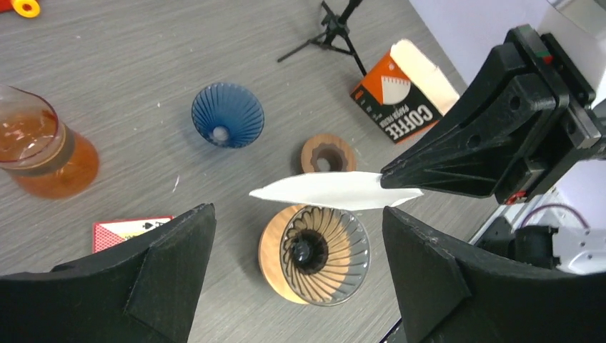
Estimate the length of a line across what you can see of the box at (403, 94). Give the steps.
Physical size ~ 14.2 cm
Opposite edges: (375, 123), (434, 64)
Size in pixels = sqrt((434 - 375)**2 + (123 - 64)**2) = 83 px
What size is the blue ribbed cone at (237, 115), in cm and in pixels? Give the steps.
Physical size ~ 9.5 cm
Opposite edges: (191, 115), (264, 115)
Size in pixels = 264 - 191 = 73 px
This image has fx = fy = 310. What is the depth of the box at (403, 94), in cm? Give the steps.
Depth = focal length * physical size / size in pixels = 310 * 14.2 / 83 = 53.0 cm
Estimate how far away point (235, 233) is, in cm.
44.7
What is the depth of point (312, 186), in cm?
23.1
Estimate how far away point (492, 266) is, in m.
0.07
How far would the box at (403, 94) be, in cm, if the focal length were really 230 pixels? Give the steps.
Depth = focal length * physical size / size in pixels = 230 * 14.2 / 83 = 39.3 cm
